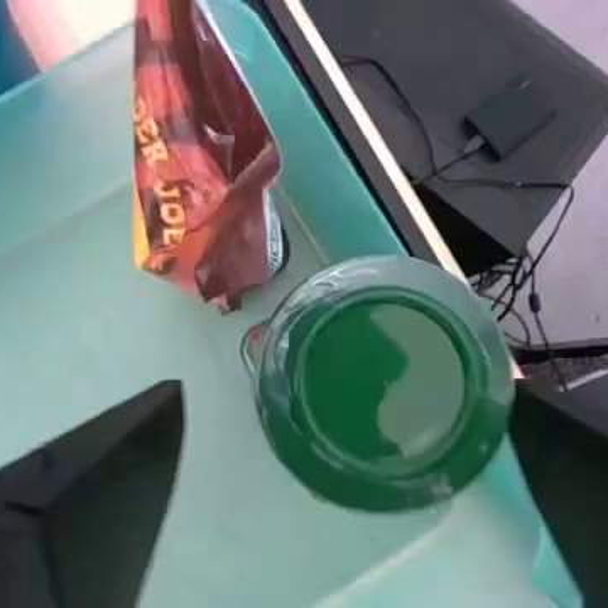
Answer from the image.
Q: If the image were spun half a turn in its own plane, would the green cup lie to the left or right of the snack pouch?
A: left
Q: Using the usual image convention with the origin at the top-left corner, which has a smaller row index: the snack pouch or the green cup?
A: the snack pouch
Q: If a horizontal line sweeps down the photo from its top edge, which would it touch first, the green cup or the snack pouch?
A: the snack pouch
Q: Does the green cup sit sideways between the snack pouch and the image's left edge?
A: no
